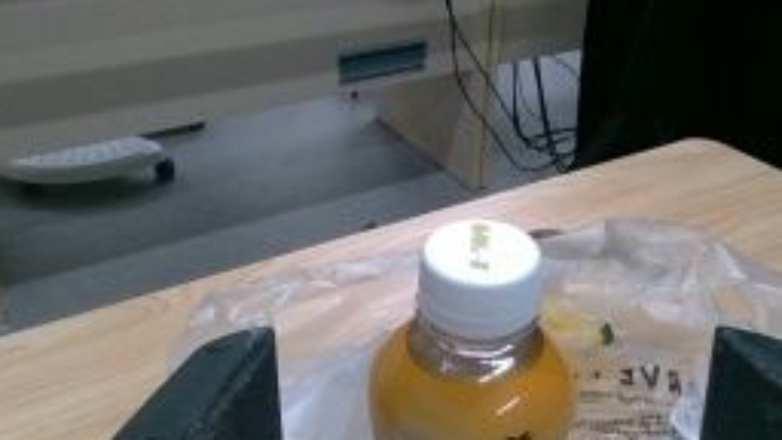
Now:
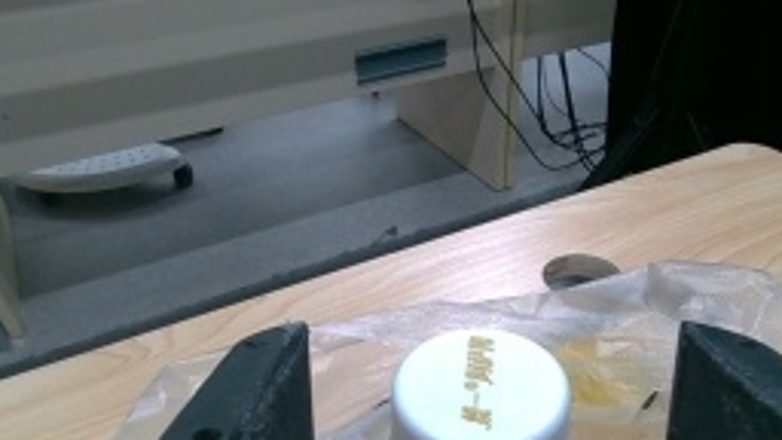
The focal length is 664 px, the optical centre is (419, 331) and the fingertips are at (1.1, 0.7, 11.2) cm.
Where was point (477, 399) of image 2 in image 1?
[479, 256]
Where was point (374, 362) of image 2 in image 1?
[377, 300]
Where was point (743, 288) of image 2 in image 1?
[682, 241]
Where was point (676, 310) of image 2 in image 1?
[628, 257]
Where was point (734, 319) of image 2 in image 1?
[676, 265]
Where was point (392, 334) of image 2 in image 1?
[396, 272]
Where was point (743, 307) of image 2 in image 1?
[683, 256]
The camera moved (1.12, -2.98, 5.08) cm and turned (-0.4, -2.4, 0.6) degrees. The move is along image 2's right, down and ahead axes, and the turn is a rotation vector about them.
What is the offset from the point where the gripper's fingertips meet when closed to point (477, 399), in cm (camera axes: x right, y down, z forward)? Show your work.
Same point in image 1: (479, 256)
Lens distortion: small
Corrected for the turn = (479, 256) rotated by (0.4, 2.4, -0.6) degrees = (506, 250)
Parallax in y = 250 − 399 = -149 px
Pixels from centre = 250 − 331 = -81 px
Depth = (focal length × move down − pixels from centre × move ahead) ÷ parallax = (664 × (-2.98) − (-81) × 5.08) ÷ (-149) = (-1978.72 − (-411.48)) ÷ (-149) = -1567.24 ÷ (-149) = 10.5 cm
Right of the camera = (x − centre x) × depth ÷ focal length = (477 − 419) × 10.5 ÷ 664 = 0.9 cm
Down from the camera = (y − centre y) × depth ÷ focal length = (399 − 331) × 10.5 ÷ 664 = 1.1 cm
From the fingertips = (right, down, depth) − fingertips = (0.9, 1.1, 10.5) − (1.1, 0.7, 11.2) = (-0.2, 0.4, -0.7) cm
Between the fingers? yes
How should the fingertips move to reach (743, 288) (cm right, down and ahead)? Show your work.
Same point in image 1: (682, 241)
Lens distortion: small
Corrected for the turn = (682, 241) rotated by (0.4, 2.4, -0.6) degrees = (714, 232)
Parallax in y = 232 − 288 = -56 px
Pixels from centre = 232 − 331 = -99 px
Depth = (focal length × move down − pixels from centre × move ahead) ÷ parallax = (664 × (-2.98) − (-99) × 5.08) ÷ (-56) = (-1978.72 − (-502.92)) ÷ (-56) = -1475.8 ÷ (-56) = 26.4 cm
Right of the camera = (x − centre x) × depth ÷ focal length = (743 − 419) × 26.4 ÷ 664 = 12.9 cm
Down from the camera = (y − centre y) × depth ÷ focal length = (288 − 331) × 26.4 ÷ 664 = -1.7 cm
From the fingertips = (right, down, depth) − fingertips = (12.9, -1.7, 26.4) − (1.1, 0.7, 11.2) = (11.8, -2.4, 15.2) cm
Between the fingers? no
